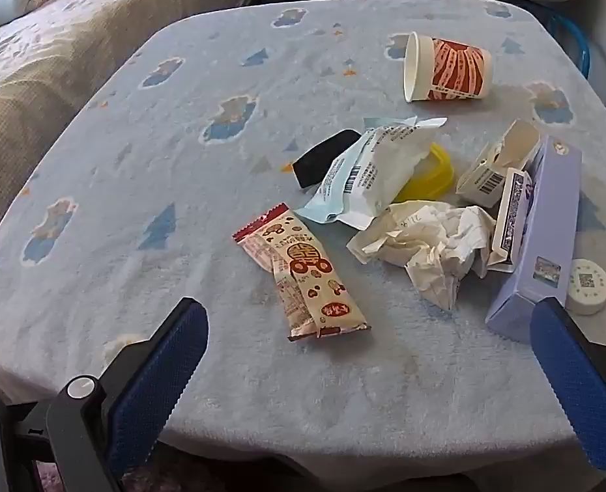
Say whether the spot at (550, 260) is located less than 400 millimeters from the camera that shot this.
Yes
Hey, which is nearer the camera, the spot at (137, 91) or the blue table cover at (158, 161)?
The blue table cover at (158, 161)
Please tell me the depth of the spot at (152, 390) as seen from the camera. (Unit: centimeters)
8.7 centimeters
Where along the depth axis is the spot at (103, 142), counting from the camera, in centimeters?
42.8 centimeters
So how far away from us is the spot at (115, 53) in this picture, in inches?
28.2 inches
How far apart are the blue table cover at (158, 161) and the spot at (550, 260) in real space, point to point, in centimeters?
35.3 centimeters
